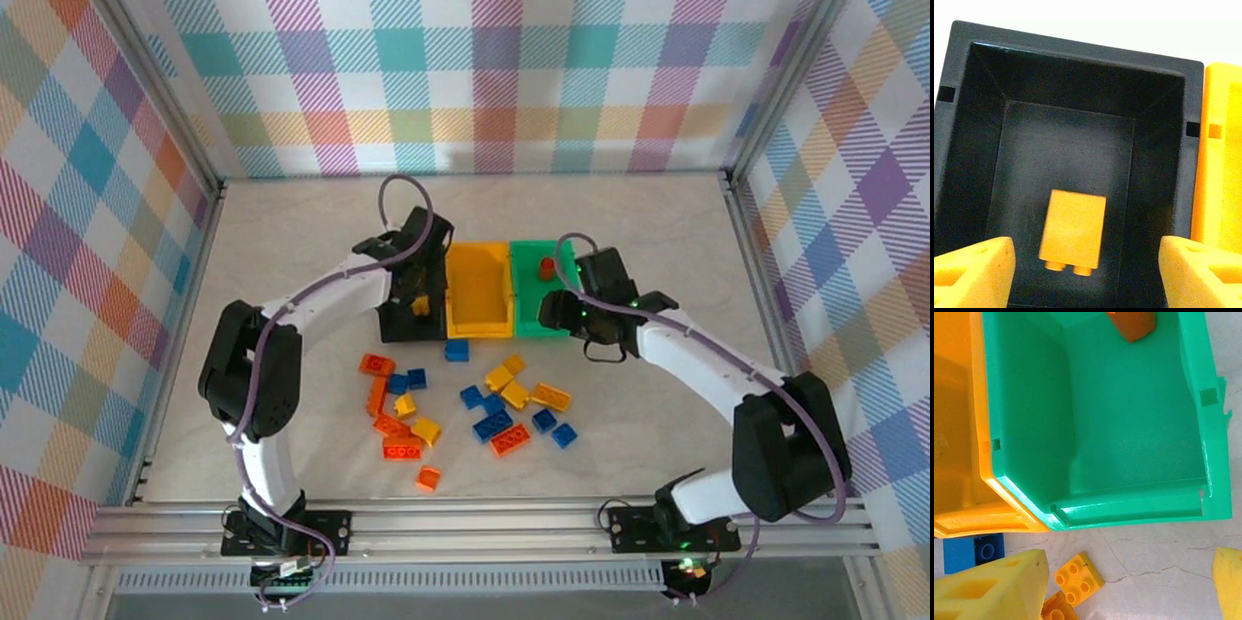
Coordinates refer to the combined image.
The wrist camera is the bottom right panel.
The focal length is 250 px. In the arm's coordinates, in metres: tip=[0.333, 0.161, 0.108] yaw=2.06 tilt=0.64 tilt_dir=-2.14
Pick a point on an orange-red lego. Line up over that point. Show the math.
Orange-red lego: at (1131, 323)
Spot straight below the gripper: (1174, 525)
Gap right in the image ≈ -0.020 m
Gap up in the image ≈ 0.140 m
Image right, in the arm's axes = (cos(yaw), sin(yaw)) = (cos(2.06), sin(2.06)) = (-0.470, 0.883)
Image up, in the arm's axes = (-sin(yaw), cos(yaw)) = (-0.883, -0.470)
Move = gap right · image right + gap up · image up = -0.020 · (-0.470, 0.883) + 0.140 · (-0.883, -0.470) = (-0.114, -0.083) m
New position = tip + move = (0.333, 0.161) + (-0.114, -0.083) = (0.219, 0.078) m
Distance to move = √((-0.114)² + (-0.083)²) = 0.141 m
Lined up to begin with (within 0.02 m)? 0.141 ≥ 0.02, so no
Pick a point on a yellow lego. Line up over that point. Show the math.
Yellow lego: at (1078, 577)
Spot straight below the gripper: (1174, 525)
Gap right in the image ≈ -0.074 m
Gap up in the image ≈ -0.042 m
Image right, in the arm's axes = (cos(yaw), sin(yaw)) = (cos(2.06), sin(2.06)) = (-0.470, 0.883)
Image up, in the arm's axes = (-sin(yaw), cos(yaw)) = (-0.883, -0.470)
Move = gap right · image right + gap up · image up = -0.074 · (-0.470, 0.883) + (-0.042) · (-0.883, -0.470) = (0.072, -0.046) m
New position = tip + move = (0.333, 0.161) + (0.072, -0.046) = (0.405, 0.115) m
Distance to move = √(0.072² + (-0.046)²) = 0.085 m
Lined up to begin with (within 0.02 m)? 0.085 ≥ 0.02, so no
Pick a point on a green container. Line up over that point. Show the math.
Green container: at (1116, 414)
Spot straight below the gripper: (1174, 525)
Gap right in the image ≈ -0.041 m
Gap up in the image ≈ 0.084 m
Image right, in the arm's axes = (cos(yaw), sin(yaw)) = (cos(2.06), sin(2.06)) = (-0.470, 0.883)
Image up, in the arm's axes = (-sin(yaw), cos(yaw)) = (-0.883, -0.470)
Move = gap right · image right + gap up · image up = -0.041 · (-0.470, 0.883) + 0.084 · (-0.883, -0.470) = (-0.055, -0.076) m
New position = tip + move = (0.333, 0.161) + (-0.055, -0.076) = (0.278, 0.085) m
Distance to move = √((-0.055)² + (-0.076)²) = 0.094 m
Lined up to begin with (within 0.02 m)? 0.094 ≥ 0.02, so no
